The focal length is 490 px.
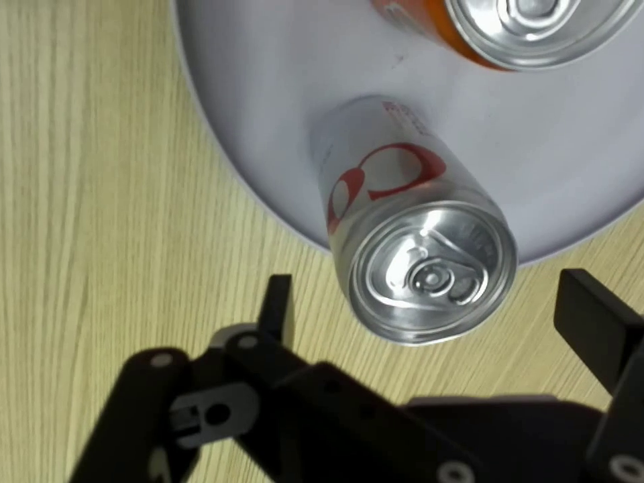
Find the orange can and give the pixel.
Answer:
[534, 33]

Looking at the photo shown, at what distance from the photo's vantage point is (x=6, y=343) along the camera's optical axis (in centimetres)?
27.4

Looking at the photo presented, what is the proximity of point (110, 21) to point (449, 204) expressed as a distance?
0.517 ft

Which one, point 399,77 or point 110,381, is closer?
point 399,77

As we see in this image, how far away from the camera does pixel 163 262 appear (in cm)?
26.0

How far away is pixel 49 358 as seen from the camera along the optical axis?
283mm

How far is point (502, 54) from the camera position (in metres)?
0.117

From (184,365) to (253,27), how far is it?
15.0 centimetres

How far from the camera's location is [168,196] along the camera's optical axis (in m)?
0.241

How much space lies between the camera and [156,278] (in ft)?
0.866

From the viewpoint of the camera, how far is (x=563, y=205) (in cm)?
26.4

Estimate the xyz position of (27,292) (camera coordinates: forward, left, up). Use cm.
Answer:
(25.9, 15.3, -2.6)

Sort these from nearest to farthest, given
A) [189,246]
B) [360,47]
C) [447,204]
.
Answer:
[447,204]
[360,47]
[189,246]

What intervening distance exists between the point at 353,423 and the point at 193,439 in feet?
0.135

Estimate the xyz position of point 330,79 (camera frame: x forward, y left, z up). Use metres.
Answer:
(0.217, -0.004, 0.072)

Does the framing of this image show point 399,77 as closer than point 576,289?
No

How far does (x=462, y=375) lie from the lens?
0.332 m

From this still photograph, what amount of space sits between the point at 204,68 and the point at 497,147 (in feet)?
0.476
